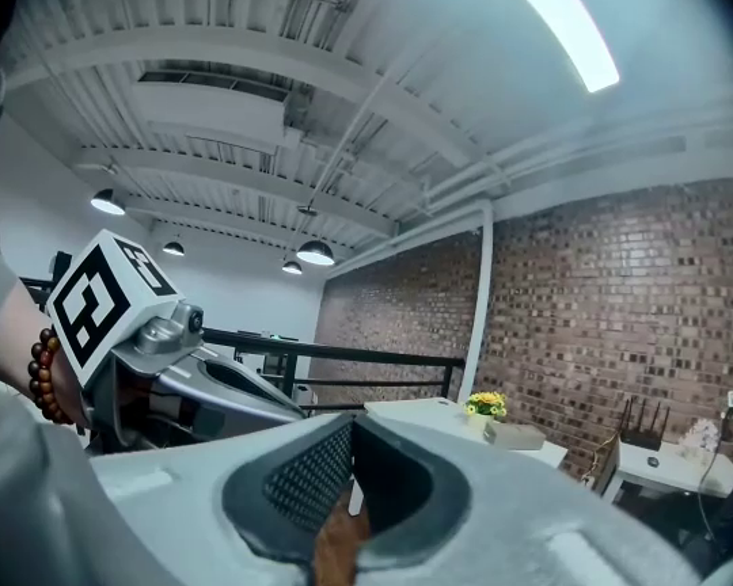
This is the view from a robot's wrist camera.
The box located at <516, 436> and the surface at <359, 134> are 2.56 metres apart.
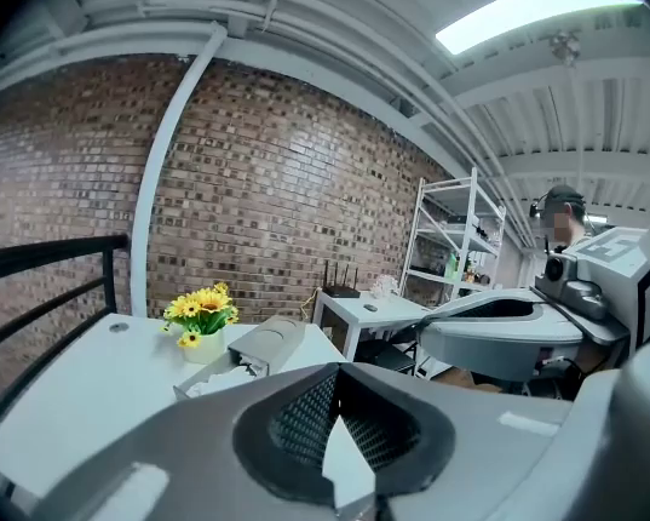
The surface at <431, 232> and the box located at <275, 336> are 1.74 metres apart.
